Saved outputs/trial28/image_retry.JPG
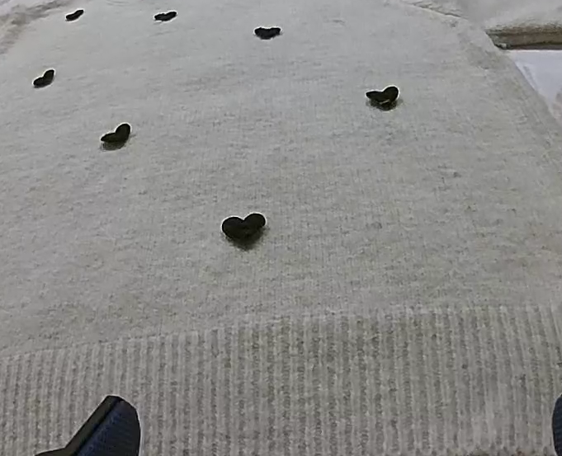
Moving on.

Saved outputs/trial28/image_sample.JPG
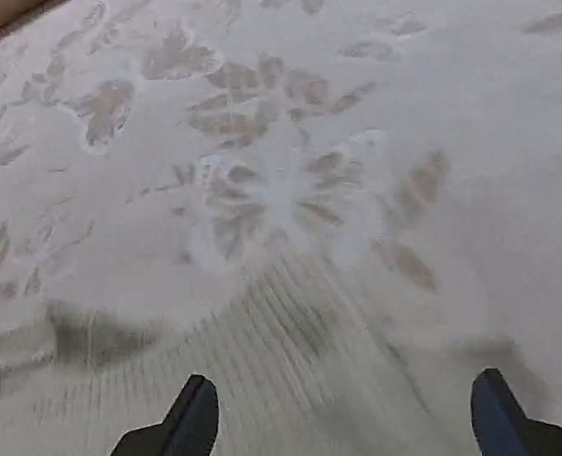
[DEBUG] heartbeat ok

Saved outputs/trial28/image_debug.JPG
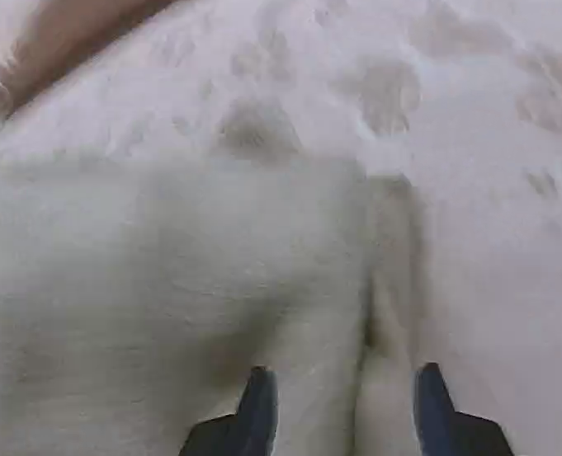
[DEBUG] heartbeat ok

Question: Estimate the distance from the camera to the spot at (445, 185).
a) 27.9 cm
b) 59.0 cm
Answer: a) 27.9 cm

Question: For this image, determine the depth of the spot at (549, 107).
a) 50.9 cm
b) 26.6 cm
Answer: b) 26.6 cm

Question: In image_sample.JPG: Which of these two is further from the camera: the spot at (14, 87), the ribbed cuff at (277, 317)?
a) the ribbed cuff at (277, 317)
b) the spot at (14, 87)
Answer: b) the spot at (14, 87)

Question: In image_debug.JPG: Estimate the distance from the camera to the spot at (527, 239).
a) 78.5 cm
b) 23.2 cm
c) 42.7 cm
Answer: b) 23.2 cm

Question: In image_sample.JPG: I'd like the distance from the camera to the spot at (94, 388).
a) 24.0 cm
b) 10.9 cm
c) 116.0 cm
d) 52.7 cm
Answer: a) 24.0 cm

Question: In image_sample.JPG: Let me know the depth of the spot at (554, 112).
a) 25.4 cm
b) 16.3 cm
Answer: a) 25.4 cm

